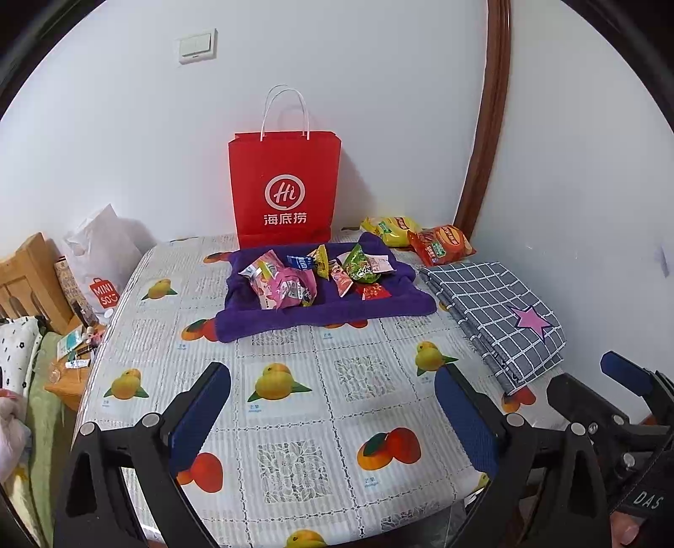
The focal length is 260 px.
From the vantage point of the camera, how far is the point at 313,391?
337 mm

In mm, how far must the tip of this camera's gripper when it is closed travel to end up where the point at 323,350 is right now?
270

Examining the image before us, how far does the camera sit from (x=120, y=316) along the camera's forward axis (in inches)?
15.53

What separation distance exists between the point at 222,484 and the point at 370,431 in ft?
0.646

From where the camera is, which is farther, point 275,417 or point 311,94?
point 311,94

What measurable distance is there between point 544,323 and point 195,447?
620 mm

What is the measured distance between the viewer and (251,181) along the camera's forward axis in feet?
1.562

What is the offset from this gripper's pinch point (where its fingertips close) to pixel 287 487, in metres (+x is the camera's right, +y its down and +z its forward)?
(-0.051, 0.185, 0.098)

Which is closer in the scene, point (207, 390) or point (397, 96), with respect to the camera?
point (207, 390)

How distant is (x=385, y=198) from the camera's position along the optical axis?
27.98 inches

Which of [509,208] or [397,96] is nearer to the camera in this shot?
[397,96]

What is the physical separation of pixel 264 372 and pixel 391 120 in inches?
25.56

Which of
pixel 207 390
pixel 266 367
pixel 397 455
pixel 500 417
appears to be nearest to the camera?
pixel 500 417

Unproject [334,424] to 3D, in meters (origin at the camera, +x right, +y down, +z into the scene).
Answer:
(0.001, 0.167, 0.299)

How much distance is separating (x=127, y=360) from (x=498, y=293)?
2.508 ft

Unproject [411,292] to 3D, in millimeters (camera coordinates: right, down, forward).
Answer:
(146, -1, 470)

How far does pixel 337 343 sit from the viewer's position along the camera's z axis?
40.8 cm

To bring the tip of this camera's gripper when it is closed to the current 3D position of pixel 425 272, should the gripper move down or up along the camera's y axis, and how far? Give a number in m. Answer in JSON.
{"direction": "up", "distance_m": 0.081}

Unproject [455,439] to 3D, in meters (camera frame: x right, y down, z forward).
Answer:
(0.166, 0.198, 0.282)

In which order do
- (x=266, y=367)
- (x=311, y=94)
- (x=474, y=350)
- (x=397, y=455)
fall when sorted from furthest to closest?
(x=311, y=94)
(x=474, y=350)
(x=266, y=367)
(x=397, y=455)

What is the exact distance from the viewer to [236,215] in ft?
1.723

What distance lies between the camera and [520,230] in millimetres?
579

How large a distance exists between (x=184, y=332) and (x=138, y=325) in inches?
4.36

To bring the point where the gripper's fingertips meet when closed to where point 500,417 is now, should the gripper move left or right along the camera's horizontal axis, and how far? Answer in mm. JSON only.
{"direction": "right", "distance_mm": 57}

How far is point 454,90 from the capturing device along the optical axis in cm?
50.1

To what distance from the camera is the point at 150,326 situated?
1.274 feet

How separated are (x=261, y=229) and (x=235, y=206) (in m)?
0.085
